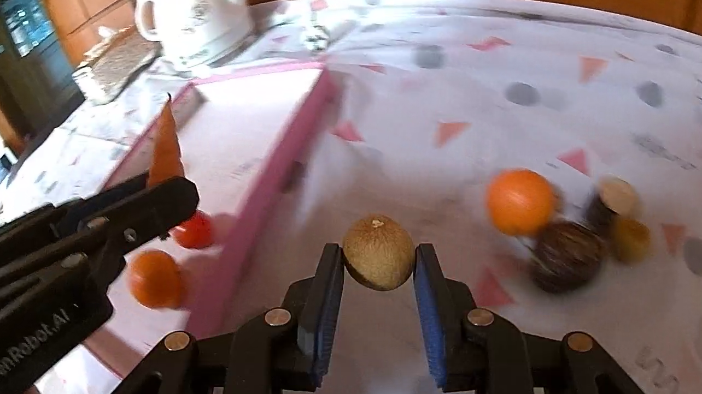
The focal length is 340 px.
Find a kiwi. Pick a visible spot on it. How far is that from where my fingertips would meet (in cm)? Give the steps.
Where the fingertips would meet: at (379, 255), depth: about 12.9 cm
Kiwi: at (379, 258), depth: about 10.9 cm
Forward = object depth - fingertip depth = 10.9 - 12.9 = -2.0 cm
Right of the fingertips: about 0.0 cm
Down from the fingertips: about -0.5 cm
Total distance = sqrt(forward^2 + right^2 + down^2) = sqrt((-2.0)^2 + 0.0^2 + (-0.5)^2) = 2.1 cm
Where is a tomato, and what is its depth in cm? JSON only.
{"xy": [194, 228], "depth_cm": 19.7}
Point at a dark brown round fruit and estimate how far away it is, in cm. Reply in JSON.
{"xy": [568, 256], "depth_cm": 14.9}
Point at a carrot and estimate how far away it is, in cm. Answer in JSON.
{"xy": [166, 148], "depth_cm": 13.3}
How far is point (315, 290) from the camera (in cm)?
9.0
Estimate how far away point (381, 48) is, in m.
0.360
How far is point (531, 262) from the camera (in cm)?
17.1
